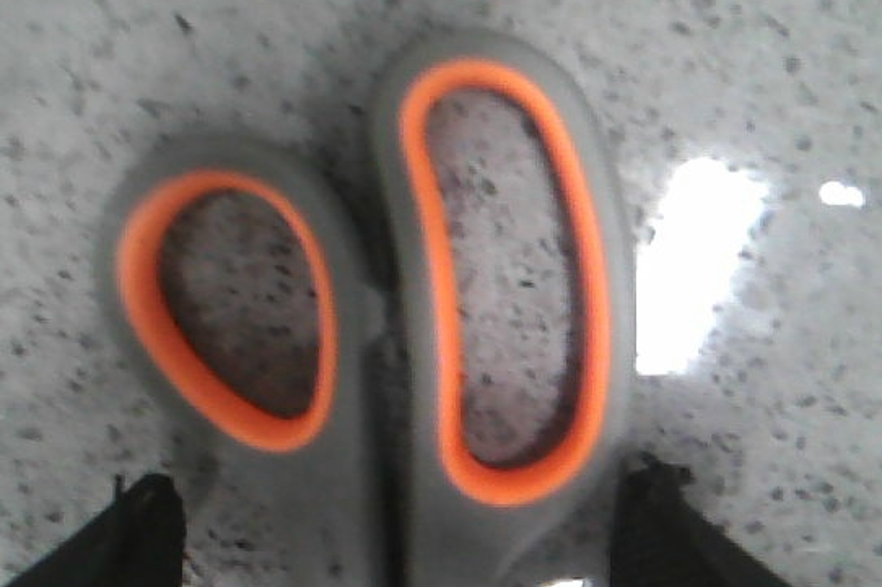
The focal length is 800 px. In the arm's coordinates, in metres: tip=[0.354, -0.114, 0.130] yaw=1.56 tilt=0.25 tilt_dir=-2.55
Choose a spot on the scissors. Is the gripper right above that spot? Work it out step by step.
Scissors: at (401, 555)
Where the gripper would land: (408, 515)
Offset right in the image ≈ -0.002 m
Offset up in the image ≈ -0.008 m
Image right, in the arm's axes = (cos(yaw), sin(yaw)) = (cos(1.56), sin(1.56)) = (0.011, 1.000)
Image up, in the arm's axes = (-sin(yaw), cos(yaw)) = (-1.000, 0.011)
Move = offset right × image right + offset up × image up = -0.002 × (0.011, 1.000) + (-0.008) × (-1.000, 0.011) = (0.008, -0.002) m
New position = tip + move = (0.354, -0.114) + (0.008, -0.002) = (0.362, -0.116) m
Length of the move = √(0.008² + (-0.002)²) = 0.008 m
Lined up (within 0.02 m)? 0.008 < 0.02, so yes
